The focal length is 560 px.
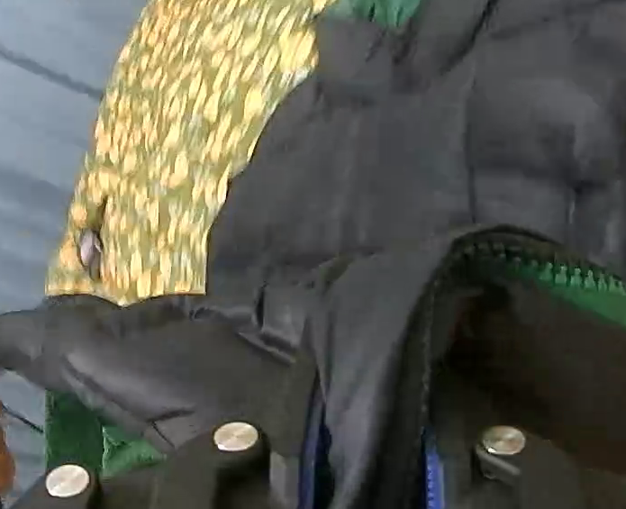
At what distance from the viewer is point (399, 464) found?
0.083m

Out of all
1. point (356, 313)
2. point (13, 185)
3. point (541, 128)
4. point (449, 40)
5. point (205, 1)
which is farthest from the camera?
point (13, 185)

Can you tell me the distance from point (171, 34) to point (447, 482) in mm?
1221

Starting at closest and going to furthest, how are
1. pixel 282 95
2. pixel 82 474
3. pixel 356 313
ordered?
pixel 82 474, pixel 356 313, pixel 282 95

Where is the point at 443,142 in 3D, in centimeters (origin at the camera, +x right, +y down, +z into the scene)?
(7.8, -6.6, 32.2)

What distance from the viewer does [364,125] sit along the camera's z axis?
395mm

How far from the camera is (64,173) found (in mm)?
2020

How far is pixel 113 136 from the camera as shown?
1230 mm

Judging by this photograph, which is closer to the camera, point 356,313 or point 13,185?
point 356,313

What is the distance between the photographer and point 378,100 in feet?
1.295

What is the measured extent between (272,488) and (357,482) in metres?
0.013

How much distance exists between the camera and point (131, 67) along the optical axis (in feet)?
4.166

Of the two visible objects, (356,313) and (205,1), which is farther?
(205,1)

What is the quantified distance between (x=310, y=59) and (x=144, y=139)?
596 mm

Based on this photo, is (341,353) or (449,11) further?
(449,11)

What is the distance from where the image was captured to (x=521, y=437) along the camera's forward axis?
0.078 meters

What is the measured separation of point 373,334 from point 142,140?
41.65 inches

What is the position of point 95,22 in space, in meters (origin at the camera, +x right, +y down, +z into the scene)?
(-0.907, -0.906, 1.989)

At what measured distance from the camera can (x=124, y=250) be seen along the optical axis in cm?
91.0

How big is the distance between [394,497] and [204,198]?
0.619m

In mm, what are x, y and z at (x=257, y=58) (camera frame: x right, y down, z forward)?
(-74, -245, 669)

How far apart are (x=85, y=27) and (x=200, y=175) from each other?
1.683m

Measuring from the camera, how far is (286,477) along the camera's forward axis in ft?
0.252
